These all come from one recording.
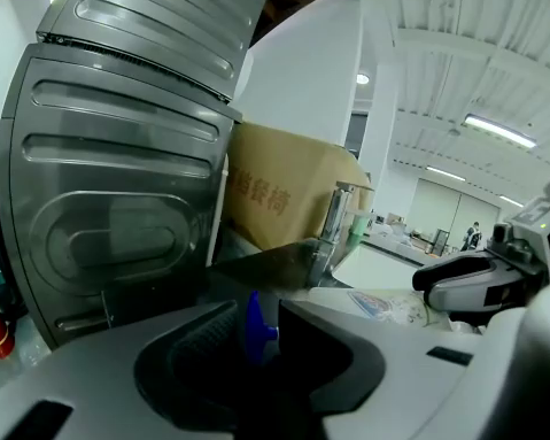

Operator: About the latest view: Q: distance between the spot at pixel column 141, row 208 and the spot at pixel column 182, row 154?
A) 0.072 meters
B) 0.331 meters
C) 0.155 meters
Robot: C) 0.155 meters
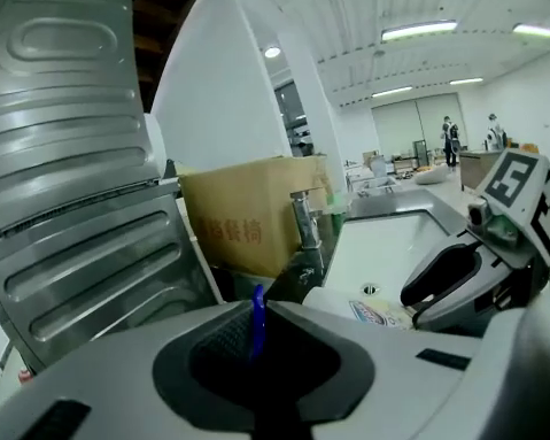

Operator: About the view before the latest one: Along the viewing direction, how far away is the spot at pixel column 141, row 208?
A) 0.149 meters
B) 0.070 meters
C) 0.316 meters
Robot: C) 0.316 meters
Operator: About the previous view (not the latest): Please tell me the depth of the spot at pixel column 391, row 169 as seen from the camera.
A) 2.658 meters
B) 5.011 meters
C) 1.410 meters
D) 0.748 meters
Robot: B) 5.011 meters
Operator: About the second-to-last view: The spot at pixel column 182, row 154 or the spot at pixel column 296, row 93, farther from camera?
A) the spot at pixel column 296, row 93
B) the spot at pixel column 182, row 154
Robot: A) the spot at pixel column 296, row 93
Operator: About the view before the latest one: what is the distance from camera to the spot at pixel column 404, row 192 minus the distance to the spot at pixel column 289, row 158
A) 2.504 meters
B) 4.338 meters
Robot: B) 4.338 meters
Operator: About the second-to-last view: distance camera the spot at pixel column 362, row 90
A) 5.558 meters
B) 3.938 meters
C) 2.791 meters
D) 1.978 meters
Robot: B) 3.938 meters
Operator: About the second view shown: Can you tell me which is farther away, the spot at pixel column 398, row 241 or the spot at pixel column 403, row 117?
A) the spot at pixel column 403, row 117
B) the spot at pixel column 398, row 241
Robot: A) the spot at pixel column 403, row 117
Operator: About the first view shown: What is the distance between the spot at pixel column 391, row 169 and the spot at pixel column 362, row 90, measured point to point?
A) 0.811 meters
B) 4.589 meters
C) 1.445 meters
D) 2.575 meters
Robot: D) 2.575 meters
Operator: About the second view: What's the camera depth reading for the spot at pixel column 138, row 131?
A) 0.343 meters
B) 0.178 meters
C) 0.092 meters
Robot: A) 0.343 meters
